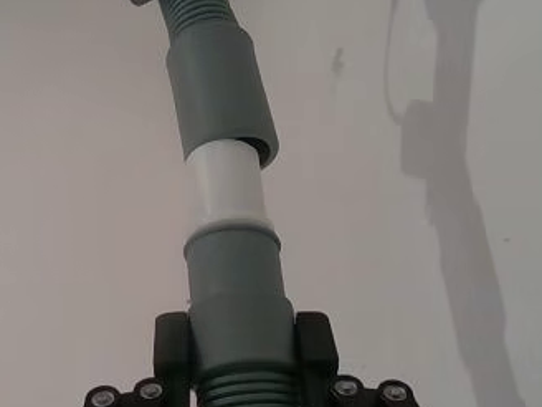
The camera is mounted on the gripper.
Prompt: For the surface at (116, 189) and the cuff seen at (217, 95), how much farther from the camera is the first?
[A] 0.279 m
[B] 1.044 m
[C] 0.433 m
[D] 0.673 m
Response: C

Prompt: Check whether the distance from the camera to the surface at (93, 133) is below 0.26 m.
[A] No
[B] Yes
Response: A

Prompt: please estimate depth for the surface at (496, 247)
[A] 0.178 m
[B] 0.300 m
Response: A

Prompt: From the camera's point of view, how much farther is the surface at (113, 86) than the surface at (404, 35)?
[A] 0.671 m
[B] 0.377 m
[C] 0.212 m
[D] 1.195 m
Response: B

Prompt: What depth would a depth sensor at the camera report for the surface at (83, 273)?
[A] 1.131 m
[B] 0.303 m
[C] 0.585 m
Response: C

